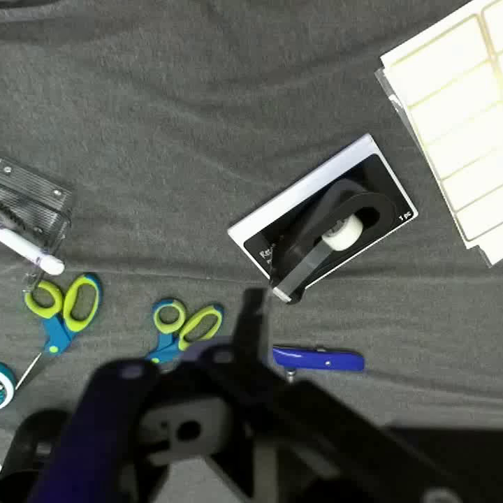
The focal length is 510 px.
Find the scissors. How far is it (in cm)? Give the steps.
Position in the image: (61, 325)
Endpoints: (25, 294), (68, 347)
Size in pixels = √((68 - 25)² + (347 - 294)²) = 68 px
Real size ≈ 8.2 cm
Depth = focal length · real size / size in pixels = 510 · 8.2 / 68 = 61.5 cm
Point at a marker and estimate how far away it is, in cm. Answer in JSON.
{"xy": [12, 239], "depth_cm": 49.9}
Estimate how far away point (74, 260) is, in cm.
58.8
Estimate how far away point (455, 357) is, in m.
0.78
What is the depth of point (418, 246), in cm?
66.1
